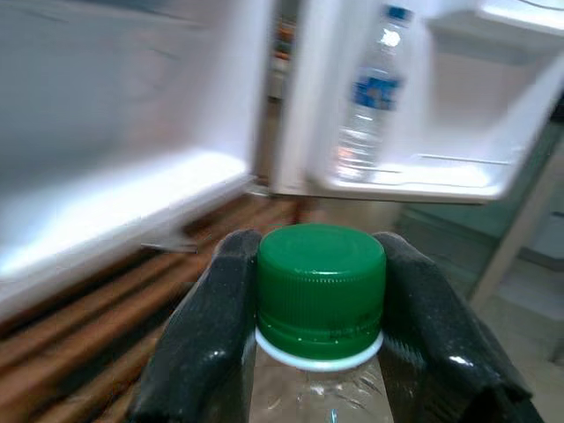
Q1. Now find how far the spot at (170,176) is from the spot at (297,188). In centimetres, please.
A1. 17.6 centimeters.

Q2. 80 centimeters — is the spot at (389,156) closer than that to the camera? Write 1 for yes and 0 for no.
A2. 1

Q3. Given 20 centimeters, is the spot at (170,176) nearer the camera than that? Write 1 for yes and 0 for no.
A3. 0

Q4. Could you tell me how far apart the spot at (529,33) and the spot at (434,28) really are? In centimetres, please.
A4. 11.1 centimeters.

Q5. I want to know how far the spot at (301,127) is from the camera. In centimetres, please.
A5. 47.1 centimeters.

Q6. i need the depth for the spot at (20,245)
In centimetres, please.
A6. 31.1 centimeters.

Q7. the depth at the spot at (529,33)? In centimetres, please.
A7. 43.6 centimeters.

